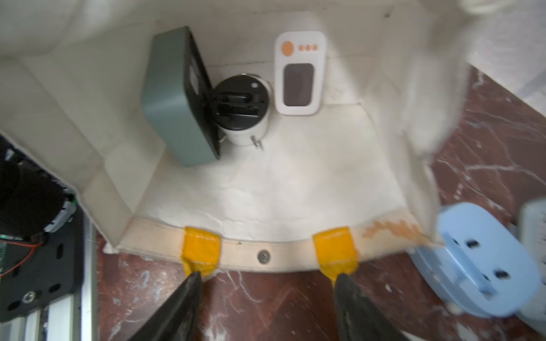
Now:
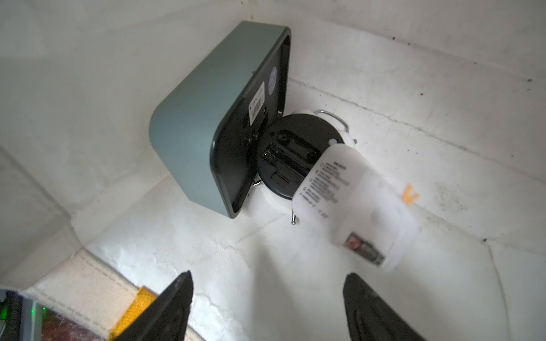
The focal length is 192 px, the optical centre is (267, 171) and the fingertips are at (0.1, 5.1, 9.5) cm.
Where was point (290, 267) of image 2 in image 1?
[269, 177]
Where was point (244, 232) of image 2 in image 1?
[229, 176]
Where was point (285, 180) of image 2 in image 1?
[239, 119]
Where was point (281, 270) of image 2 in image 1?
[265, 183]
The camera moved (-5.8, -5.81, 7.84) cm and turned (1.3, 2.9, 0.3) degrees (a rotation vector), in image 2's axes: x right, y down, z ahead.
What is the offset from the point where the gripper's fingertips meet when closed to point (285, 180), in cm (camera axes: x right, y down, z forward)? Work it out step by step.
Same point in image 1: (239, 119)
Lens distortion: small, but non-square pixels can throw off triangulation
Depth ≈ 16.1 cm
Right of the camera = (x - centre x) · depth / focal length = (285 - 267) · 16.1 / 192 = 1.5 cm
Down from the camera = (y - centre y) · depth / focal length = (180 - 171) · 16.1 / 192 = 0.8 cm
Offset = (right, down, depth) - fingertips = (1.5, 0.8, 16.1) - (0.1, 5.1, 9.5) = (1.4, -4.3, 6.6) cm
Between the fingers? no
